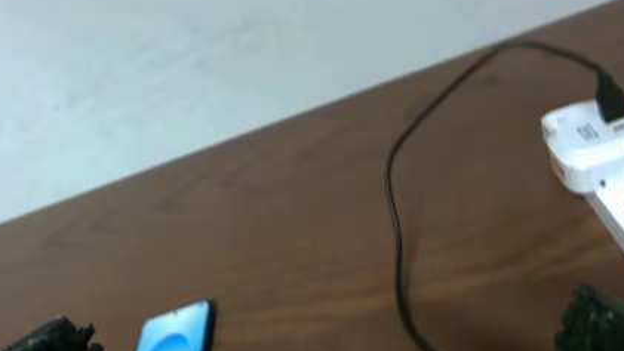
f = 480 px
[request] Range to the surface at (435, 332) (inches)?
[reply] 12.9
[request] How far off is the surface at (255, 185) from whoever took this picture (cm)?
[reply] 55.4
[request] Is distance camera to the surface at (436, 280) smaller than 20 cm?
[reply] no
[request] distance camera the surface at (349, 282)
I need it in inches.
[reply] 15.4
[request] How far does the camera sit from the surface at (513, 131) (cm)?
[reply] 45.3
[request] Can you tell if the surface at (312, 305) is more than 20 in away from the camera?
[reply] no
